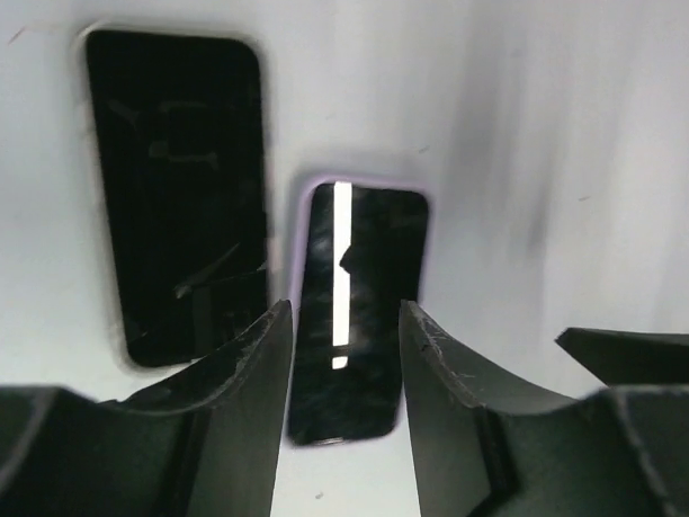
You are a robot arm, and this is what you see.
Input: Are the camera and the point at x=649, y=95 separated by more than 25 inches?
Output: No
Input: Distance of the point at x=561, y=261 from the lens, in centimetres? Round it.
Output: Approximately 29 centimetres
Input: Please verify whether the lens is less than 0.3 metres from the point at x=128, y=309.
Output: Yes
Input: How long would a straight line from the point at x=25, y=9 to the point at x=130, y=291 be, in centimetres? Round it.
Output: Approximately 11 centimetres
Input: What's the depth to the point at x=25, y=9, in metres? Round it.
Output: Approximately 0.16 metres
